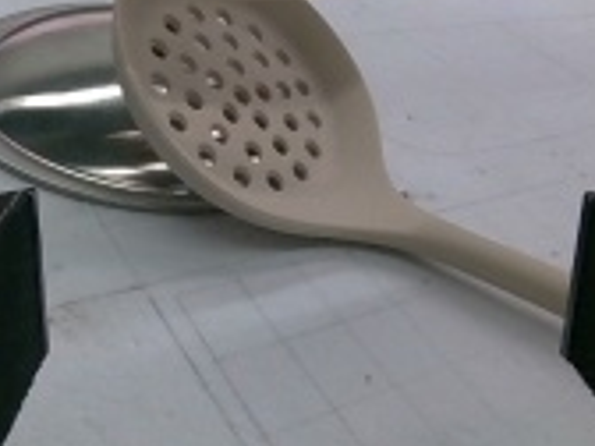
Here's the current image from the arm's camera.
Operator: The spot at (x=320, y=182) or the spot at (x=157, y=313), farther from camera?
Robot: Probably the spot at (x=320, y=182).
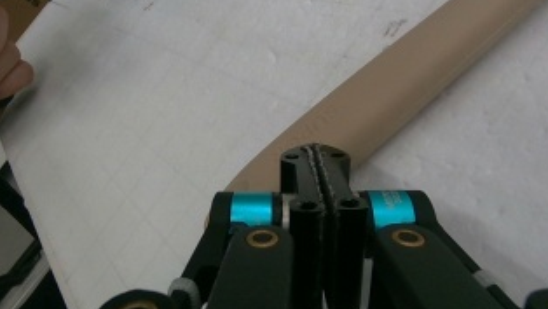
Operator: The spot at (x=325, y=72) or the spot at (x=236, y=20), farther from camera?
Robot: Probably the spot at (x=236, y=20).
